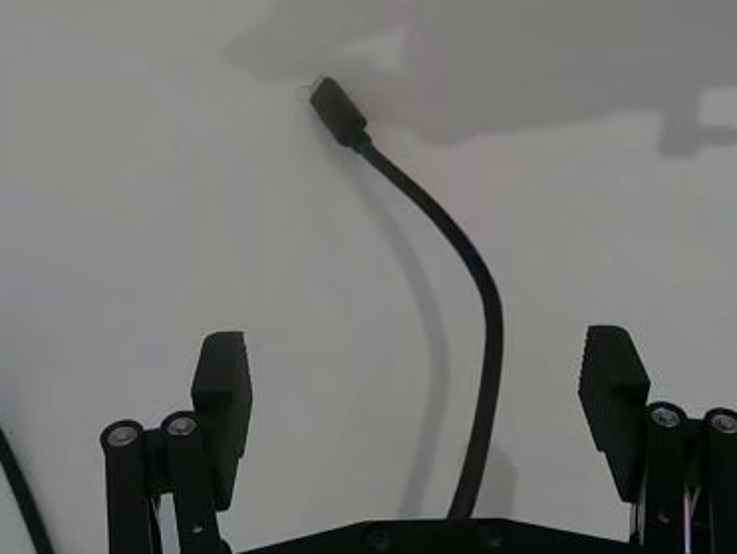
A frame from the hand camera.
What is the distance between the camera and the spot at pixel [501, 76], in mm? 310 millimetres
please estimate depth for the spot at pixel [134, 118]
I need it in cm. 34.1 centimetres
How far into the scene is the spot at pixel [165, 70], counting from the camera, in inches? 13.9 inches
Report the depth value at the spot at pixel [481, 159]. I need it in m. 0.291 metres
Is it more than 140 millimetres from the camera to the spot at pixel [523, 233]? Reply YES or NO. YES
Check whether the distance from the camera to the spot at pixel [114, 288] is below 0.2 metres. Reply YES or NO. NO
